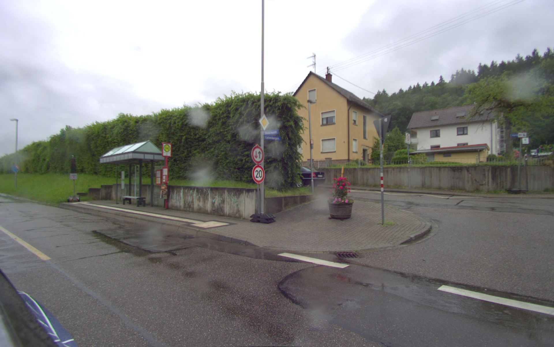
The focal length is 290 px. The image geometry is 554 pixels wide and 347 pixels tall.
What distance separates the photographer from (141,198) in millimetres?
14994

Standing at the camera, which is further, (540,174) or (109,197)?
(109,197)

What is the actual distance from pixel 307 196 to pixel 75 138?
25.1 m

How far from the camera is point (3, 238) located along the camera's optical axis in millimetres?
7338

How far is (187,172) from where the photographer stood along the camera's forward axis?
16.3 meters

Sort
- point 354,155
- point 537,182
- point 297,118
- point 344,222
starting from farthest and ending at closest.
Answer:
1. point 354,155
2. point 537,182
3. point 297,118
4. point 344,222

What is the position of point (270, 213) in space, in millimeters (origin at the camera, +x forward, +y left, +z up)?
(10187, 88, -1421)

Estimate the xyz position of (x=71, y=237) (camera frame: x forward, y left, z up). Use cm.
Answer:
(759, 529, -166)

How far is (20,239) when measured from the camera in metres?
7.07

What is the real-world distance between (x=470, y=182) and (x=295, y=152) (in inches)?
383

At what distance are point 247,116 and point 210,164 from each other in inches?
151

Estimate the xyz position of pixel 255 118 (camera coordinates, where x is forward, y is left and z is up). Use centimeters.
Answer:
(1204, 72, 220)

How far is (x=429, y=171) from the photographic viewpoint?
52.7 feet

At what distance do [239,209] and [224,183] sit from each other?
310 centimetres

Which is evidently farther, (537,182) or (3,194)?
(3,194)

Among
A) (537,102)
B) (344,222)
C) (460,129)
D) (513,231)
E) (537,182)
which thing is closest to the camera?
(513,231)

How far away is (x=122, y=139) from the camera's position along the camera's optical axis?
802 inches

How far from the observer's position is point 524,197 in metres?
12.9

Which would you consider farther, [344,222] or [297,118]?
[297,118]

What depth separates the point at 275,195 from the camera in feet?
34.3

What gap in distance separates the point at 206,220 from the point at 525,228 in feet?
29.5

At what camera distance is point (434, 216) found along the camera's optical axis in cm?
886

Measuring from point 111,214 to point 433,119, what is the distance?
2278 inches
